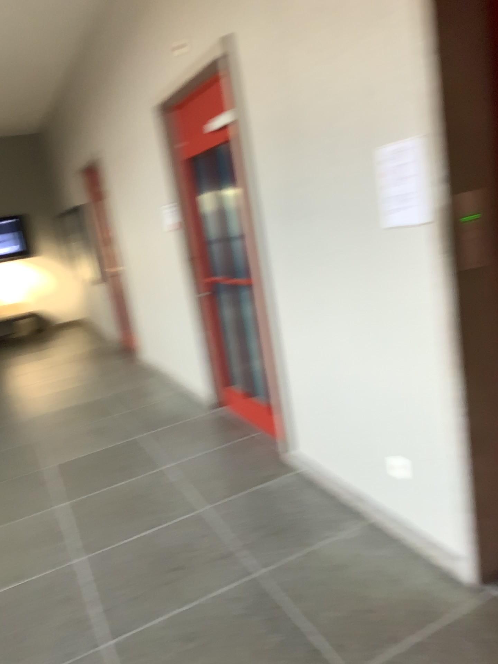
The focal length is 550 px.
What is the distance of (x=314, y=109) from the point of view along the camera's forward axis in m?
2.43

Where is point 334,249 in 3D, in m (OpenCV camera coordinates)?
(0.39, -0.38, 2.54)

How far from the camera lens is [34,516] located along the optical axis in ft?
10.7

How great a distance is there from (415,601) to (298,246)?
5.53ft

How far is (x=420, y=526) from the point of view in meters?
2.42

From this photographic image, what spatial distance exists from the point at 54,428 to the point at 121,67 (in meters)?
3.25

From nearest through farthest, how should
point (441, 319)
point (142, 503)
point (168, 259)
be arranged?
point (441, 319), point (142, 503), point (168, 259)

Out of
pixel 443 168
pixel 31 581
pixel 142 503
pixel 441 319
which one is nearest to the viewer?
pixel 443 168

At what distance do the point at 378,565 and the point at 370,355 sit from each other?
90 cm

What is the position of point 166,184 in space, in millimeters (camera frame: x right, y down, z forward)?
(-685, -1190, 4477)

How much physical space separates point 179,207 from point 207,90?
42.3 inches

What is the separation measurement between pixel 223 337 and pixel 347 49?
256 centimetres

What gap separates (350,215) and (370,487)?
1343 millimetres

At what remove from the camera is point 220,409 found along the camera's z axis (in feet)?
14.6

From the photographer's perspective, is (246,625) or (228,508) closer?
(246,625)

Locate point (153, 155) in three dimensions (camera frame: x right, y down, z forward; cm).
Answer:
(-81, -146, 460)

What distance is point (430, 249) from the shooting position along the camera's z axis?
6.52 feet

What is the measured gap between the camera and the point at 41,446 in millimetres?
4367

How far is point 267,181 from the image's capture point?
2939 mm

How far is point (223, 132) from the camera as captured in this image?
3504 millimetres

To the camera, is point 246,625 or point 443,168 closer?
point 443,168

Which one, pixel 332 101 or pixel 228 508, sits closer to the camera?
pixel 332 101

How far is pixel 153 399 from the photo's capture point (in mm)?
4977
